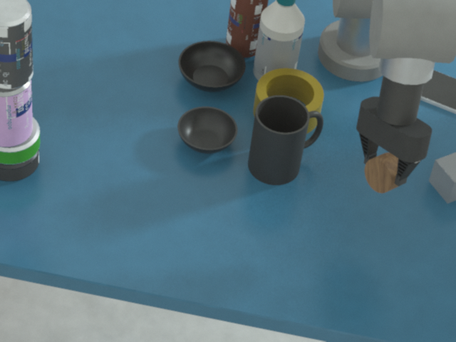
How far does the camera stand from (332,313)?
5.830 ft

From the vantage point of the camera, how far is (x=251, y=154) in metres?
1.919

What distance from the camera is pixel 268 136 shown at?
1856mm

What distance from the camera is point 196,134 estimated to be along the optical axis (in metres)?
1.978

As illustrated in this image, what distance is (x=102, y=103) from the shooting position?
6.593 ft

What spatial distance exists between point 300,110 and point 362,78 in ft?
0.750

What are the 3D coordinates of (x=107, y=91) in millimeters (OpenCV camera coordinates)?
(-192, -126, 2029)

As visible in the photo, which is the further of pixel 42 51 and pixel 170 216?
pixel 42 51

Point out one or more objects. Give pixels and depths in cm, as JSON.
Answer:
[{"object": "bowl", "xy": [207, 130], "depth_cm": 198.6}, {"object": "cylinder", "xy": [382, 172], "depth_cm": 178.0}]

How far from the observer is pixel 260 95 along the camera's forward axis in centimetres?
198.6

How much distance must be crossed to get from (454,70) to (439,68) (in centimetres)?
2.4

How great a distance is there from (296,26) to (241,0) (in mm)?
100

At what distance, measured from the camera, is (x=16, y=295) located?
8.558ft

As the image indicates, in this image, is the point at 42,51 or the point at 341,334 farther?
the point at 42,51

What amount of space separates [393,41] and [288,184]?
0.375 m

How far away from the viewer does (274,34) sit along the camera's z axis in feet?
6.531

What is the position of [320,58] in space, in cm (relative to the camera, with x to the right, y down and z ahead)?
(15.4, -18.6, 211.0)
